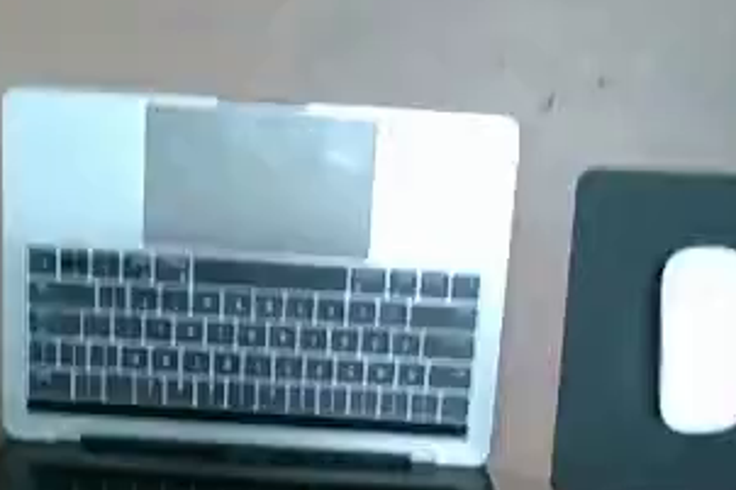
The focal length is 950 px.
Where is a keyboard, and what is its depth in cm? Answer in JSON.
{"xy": [169, 335], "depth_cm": 57.8}
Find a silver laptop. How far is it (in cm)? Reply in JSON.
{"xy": [254, 274], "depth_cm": 57.1}
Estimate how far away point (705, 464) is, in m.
0.600
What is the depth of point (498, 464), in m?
0.600
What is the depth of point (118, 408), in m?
0.587
